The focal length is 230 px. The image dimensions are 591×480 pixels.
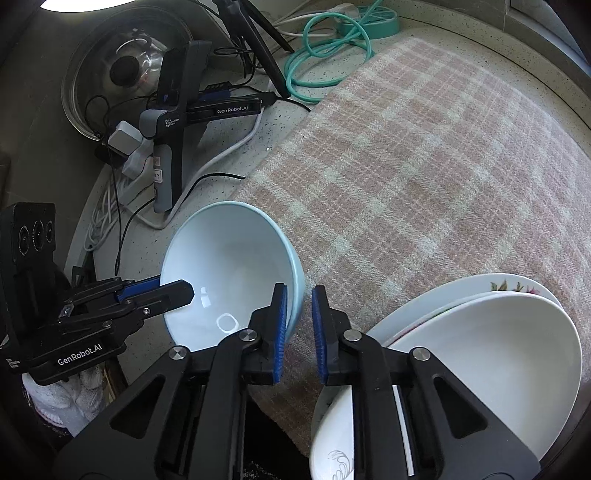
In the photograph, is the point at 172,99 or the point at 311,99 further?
the point at 311,99

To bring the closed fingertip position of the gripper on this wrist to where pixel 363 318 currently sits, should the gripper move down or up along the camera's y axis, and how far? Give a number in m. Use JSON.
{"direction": "down", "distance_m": 0.021}

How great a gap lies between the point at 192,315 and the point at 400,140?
216 mm

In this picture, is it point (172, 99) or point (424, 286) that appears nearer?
point (424, 286)

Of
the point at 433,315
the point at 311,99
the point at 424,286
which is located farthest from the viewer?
the point at 311,99

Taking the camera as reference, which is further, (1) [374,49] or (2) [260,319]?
(1) [374,49]

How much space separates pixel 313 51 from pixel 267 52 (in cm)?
6.9

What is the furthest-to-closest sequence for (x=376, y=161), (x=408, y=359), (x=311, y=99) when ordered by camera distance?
(x=311, y=99), (x=376, y=161), (x=408, y=359)

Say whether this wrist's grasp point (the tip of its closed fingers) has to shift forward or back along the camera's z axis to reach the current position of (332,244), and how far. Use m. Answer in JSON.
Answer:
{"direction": "forward", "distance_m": 0.037}

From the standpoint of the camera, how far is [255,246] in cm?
15.3

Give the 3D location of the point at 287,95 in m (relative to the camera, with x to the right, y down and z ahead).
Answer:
(-0.012, -0.185, 0.266)

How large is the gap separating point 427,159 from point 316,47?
29.0cm

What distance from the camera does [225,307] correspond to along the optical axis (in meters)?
0.162

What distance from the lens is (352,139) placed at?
18.1 cm

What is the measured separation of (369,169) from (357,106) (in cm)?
7.2

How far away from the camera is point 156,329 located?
25.4 centimetres

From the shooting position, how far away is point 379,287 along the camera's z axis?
0.475 ft

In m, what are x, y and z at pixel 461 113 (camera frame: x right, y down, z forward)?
(0.151, -0.110, 0.146)

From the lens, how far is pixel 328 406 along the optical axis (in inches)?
4.38

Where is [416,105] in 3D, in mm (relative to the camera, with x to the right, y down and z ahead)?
(111, -119, 165)

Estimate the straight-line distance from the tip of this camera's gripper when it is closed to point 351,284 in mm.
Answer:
44

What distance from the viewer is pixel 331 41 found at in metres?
0.273

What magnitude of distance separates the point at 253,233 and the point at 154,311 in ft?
0.288

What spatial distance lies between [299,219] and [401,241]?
0.081 m

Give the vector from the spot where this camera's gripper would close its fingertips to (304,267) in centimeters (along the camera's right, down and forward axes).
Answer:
(0.5, -1.1, 4.1)

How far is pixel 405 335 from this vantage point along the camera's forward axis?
0.088 meters

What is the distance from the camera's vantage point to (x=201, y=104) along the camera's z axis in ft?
0.671
